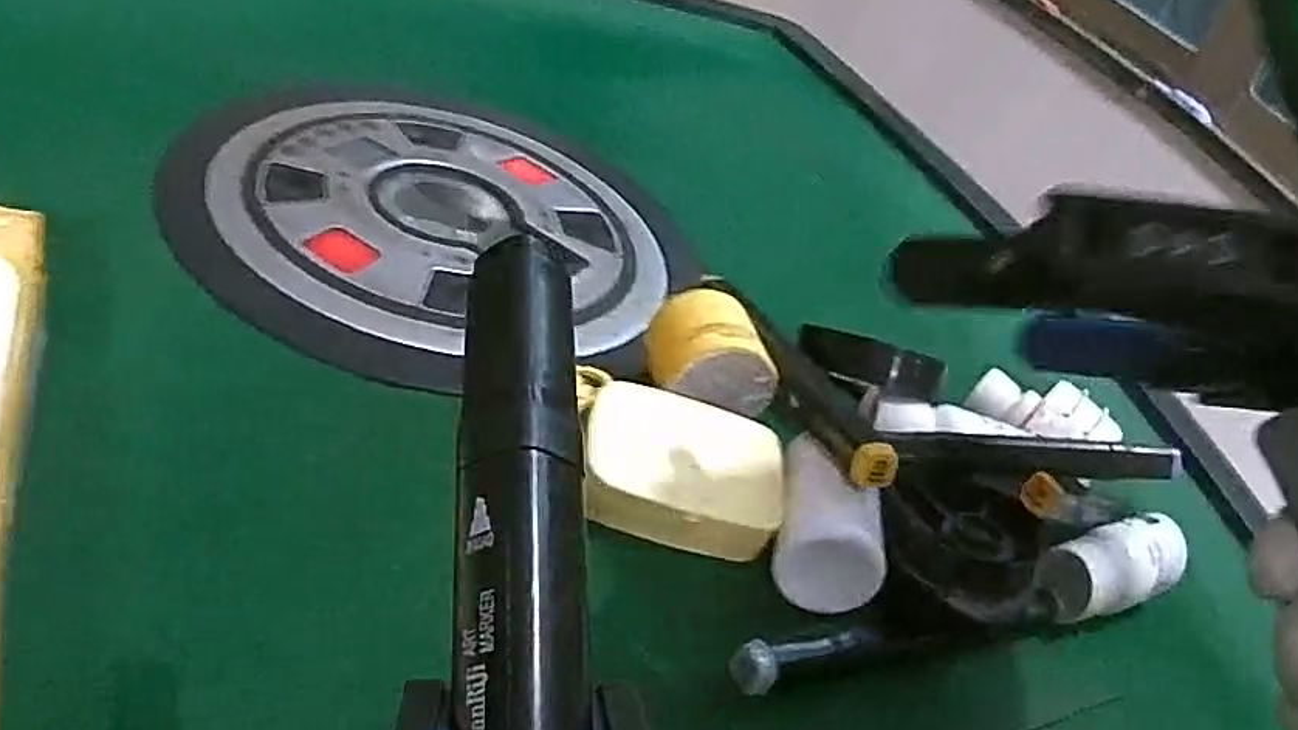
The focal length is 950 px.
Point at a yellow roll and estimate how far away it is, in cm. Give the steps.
Location: (702, 346)
Edges: (650, 325), (773, 366)
Span in the image = √((773 - 650)² + (366 - 325)²) = 130 px
Actual span ≈ 4.4 cm
Depth = focal length · actual span / span in the image = 950 · 4.4 / 130 = 32.2 cm
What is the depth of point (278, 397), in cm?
28.1
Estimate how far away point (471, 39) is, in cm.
55.3
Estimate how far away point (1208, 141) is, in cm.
95.5
